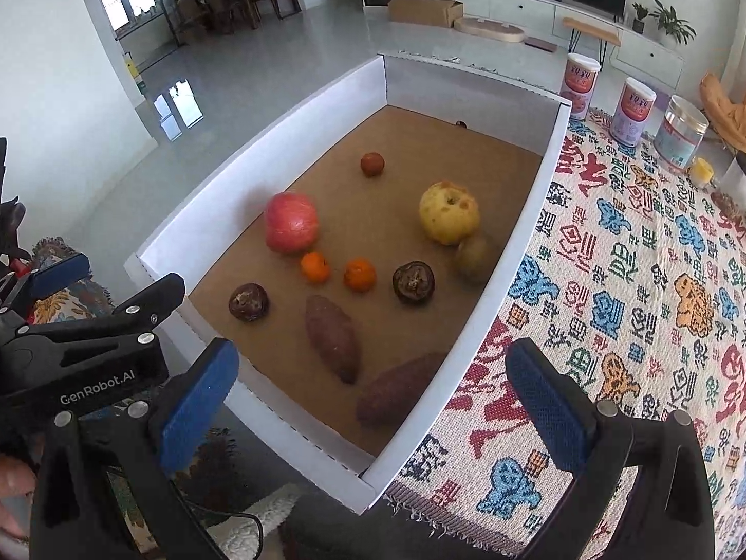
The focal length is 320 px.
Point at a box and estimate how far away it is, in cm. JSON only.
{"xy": [404, 10], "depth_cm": 229.1}
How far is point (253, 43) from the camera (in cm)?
267.3
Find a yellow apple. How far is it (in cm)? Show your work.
Position in the image: (449, 212)
Endpoints: (425, 232), (469, 194)
Span in the image = sqrt((469 - 425)^2 + (232 - 194)^2) = 58 px
True span ≈ 6.1 cm
Depth = focal length * true span / span in the image = 320 * 6.1 / 58 = 33.7 cm
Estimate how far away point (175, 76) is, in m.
2.593
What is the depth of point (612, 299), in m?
0.278
